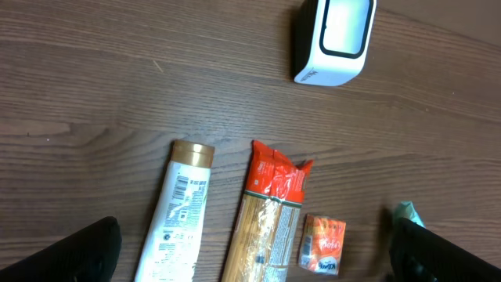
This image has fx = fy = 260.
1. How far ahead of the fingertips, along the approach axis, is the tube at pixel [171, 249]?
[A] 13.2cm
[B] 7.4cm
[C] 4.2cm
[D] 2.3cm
A
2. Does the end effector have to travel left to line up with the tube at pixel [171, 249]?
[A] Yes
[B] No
A
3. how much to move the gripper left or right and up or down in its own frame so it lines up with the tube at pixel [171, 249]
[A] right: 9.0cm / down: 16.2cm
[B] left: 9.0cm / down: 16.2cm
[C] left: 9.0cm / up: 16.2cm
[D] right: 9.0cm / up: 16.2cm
B
